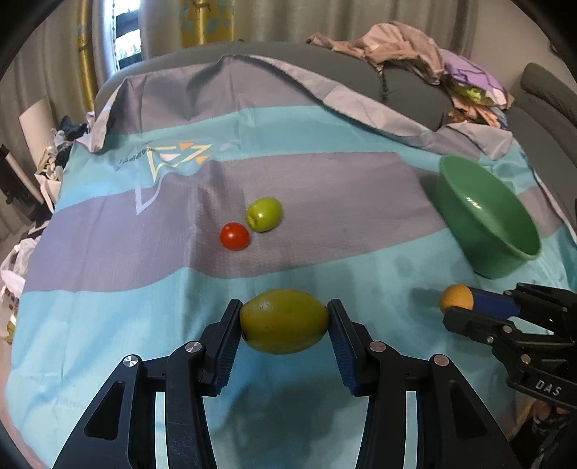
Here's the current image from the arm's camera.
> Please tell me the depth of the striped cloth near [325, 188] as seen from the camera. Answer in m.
The depth is 0.273 m.
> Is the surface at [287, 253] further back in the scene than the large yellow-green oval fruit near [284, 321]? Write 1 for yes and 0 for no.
1
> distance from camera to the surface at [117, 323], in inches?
That's 6.0 in.
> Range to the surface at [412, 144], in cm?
39.6 cm, roughly.
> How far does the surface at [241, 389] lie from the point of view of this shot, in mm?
115 mm from the camera.
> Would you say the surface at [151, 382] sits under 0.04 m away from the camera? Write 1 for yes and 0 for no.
0
